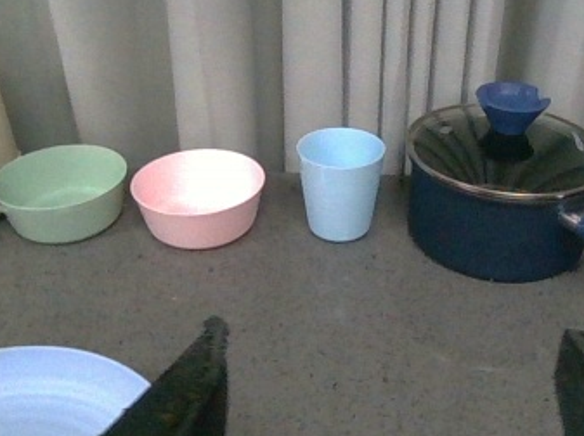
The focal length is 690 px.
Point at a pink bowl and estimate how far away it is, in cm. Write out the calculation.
Location: (198, 196)
Edges: (134, 198), (259, 198)
Apparent size = 259 - 134 = 125 px
Actual size: about 11.1 cm
Depth = focal length * actual size / apparent size = 690 * 11.1 / 125 = 61.3 cm
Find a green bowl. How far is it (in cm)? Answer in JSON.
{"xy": [52, 185], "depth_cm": 66.0}
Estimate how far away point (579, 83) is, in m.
0.68
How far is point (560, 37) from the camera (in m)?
0.66
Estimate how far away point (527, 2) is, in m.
0.67
